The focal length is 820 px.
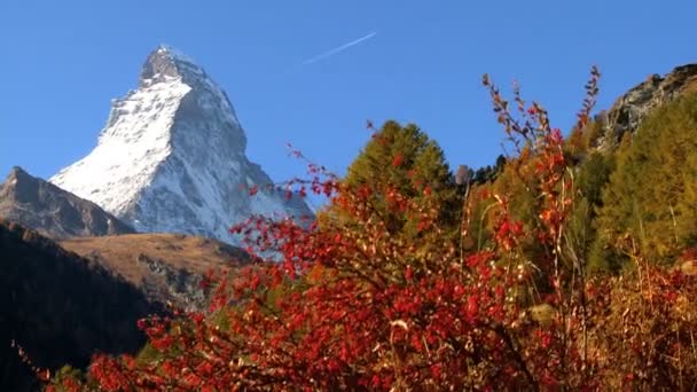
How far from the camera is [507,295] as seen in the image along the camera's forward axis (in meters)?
4.96

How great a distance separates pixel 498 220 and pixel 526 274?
0.35 metres

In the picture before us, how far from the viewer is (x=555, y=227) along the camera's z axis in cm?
410

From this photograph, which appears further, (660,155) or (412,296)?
(660,155)

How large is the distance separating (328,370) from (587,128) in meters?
2.10

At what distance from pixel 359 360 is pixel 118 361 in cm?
218

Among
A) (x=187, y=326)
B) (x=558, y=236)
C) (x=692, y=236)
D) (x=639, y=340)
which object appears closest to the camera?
(x=558, y=236)

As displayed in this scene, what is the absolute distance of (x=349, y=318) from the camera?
5.03 meters

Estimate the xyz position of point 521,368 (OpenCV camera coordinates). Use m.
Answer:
(0.90, 0.90, 4.27)

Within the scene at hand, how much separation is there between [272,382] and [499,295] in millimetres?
1514

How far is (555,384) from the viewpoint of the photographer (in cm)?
418

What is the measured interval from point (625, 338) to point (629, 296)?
184cm

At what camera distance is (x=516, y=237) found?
15.0 ft

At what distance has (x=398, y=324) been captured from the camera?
14.8 ft

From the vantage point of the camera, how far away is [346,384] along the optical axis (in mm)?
5090

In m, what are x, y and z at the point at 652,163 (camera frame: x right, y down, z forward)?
(12.39, -1.33, 33.44)

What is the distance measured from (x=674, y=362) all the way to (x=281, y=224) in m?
2.96

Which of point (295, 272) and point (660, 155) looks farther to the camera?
point (660, 155)

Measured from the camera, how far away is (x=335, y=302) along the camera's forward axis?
16.7 ft

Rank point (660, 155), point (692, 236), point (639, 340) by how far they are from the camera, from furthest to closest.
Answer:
point (660, 155)
point (692, 236)
point (639, 340)

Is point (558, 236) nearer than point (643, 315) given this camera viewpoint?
Yes

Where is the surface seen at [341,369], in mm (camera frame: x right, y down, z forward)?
(-46, 1071, 5066)

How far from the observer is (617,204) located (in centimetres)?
3444
